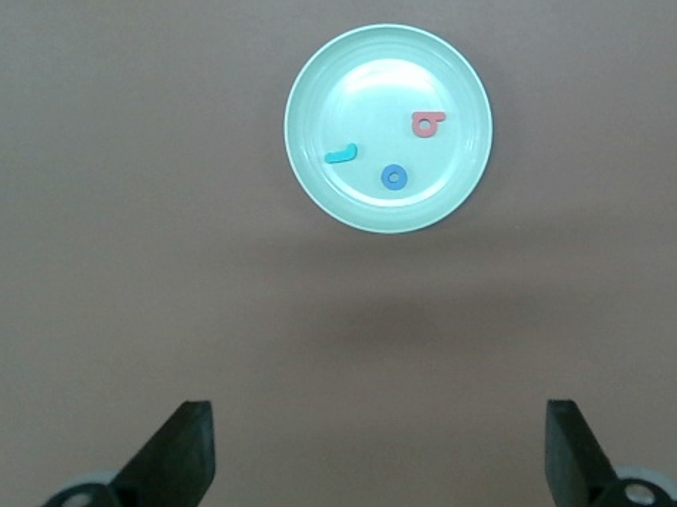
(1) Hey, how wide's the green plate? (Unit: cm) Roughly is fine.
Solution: About 20cm
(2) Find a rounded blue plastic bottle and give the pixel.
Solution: I can't spot any rounded blue plastic bottle.
